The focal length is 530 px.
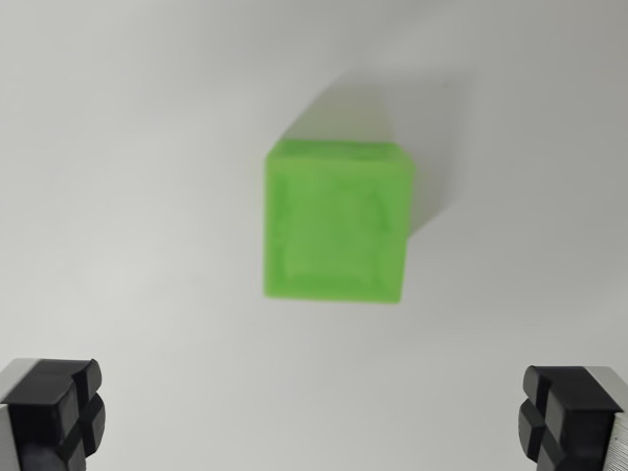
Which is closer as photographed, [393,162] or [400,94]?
[393,162]

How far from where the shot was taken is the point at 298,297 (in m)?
0.205

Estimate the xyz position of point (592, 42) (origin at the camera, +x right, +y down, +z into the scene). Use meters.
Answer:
(0.118, -0.082, 0.224)

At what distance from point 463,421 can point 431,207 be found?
4.63 inches

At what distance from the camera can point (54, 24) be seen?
22.3cm

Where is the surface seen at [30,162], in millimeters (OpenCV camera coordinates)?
(-126, -32, 240)

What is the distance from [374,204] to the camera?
0.628 feet

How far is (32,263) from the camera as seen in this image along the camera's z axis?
25.4 cm

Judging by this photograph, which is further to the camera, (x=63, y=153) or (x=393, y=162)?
(x=63, y=153)

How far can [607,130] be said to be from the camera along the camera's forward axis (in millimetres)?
235

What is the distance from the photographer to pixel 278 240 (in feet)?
0.635

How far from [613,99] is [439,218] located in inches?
3.54

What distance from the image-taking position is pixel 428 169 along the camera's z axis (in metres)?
0.240

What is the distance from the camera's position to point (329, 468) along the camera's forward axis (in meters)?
0.287

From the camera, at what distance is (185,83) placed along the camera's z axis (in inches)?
9.03

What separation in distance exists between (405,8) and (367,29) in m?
0.017

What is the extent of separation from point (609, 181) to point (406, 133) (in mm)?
96

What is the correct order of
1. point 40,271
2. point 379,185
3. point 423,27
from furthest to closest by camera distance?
point 40,271, point 423,27, point 379,185

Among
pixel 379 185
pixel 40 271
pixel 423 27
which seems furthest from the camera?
pixel 40 271

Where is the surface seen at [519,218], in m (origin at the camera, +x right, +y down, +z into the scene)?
(0.096, -0.008, 0.246)

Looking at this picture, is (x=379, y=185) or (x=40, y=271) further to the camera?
(x=40, y=271)

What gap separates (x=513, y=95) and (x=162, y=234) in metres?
0.170

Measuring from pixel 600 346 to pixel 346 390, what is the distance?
0.129 m
